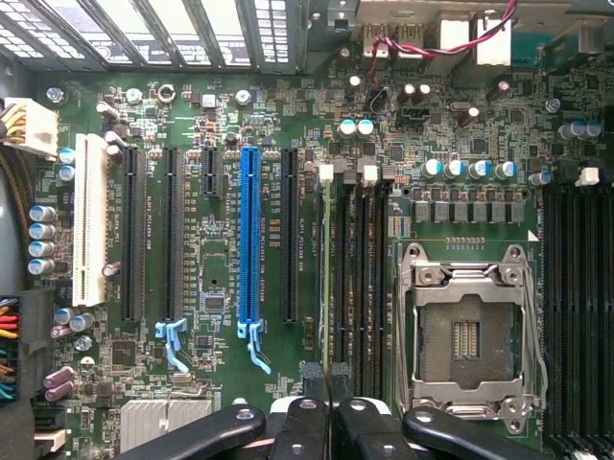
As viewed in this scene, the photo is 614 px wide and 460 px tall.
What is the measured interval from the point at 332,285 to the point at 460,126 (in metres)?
0.114

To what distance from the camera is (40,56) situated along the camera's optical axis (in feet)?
0.617

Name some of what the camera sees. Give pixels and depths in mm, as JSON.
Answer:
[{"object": "silver processor socket", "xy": [464, 331], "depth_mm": 205}]

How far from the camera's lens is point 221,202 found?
0.205m

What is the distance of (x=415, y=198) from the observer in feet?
0.682

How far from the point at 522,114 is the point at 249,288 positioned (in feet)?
0.589

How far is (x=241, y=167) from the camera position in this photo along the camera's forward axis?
20.6 cm

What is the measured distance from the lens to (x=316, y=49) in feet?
0.671

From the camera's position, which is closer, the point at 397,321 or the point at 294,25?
the point at 294,25

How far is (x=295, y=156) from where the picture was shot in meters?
0.199

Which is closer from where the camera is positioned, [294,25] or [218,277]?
[294,25]

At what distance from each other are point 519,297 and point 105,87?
252mm

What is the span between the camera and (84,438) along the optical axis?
20.0cm

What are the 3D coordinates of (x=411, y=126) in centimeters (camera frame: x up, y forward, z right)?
(6.0, 20.9, 5.8)

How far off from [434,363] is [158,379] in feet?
0.488

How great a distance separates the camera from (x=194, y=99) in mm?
206

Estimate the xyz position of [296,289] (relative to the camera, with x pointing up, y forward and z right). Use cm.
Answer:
(-2.9, 20.1, -0.5)
